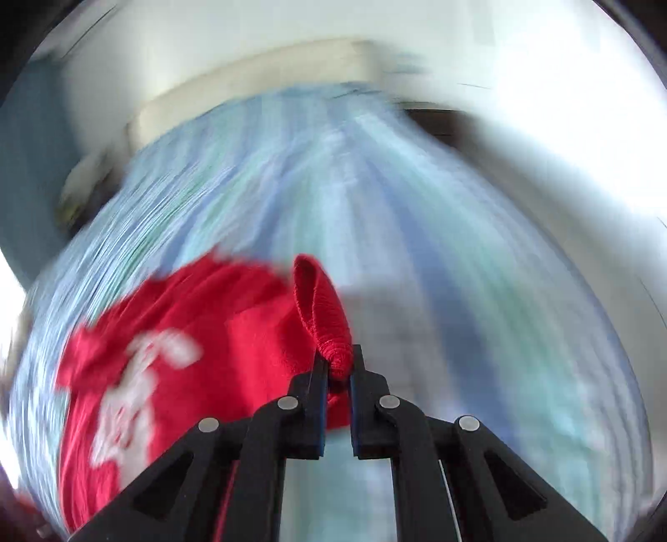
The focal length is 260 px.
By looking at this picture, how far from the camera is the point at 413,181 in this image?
420mm

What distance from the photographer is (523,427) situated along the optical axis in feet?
0.47

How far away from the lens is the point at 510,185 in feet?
3.36

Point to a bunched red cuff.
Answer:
(323, 311)

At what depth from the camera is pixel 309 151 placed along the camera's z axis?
2.244ft

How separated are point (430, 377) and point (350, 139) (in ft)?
2.40

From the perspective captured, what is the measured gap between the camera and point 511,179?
3.289 ft

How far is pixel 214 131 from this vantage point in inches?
40.39

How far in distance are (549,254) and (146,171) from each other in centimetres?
168.7

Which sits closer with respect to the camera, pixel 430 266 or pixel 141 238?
pixel 430 266

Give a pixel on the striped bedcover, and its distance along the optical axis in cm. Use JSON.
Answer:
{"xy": [375, 209], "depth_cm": 37.2}

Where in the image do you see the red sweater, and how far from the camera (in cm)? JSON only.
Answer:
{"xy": [196, 334], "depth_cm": 26.2}

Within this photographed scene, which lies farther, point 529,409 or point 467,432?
point 529,409

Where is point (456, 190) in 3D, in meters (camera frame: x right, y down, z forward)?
(0.201, -0.162, 0.376)

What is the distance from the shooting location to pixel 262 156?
2.557 feet

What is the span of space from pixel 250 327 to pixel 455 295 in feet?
0.68

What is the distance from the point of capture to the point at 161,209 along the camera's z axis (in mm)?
649

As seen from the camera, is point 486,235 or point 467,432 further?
point 486,235

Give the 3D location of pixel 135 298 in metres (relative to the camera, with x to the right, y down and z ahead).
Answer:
(-0.327, 0.018, 0.327)

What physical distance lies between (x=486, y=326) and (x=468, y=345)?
0.03 metres
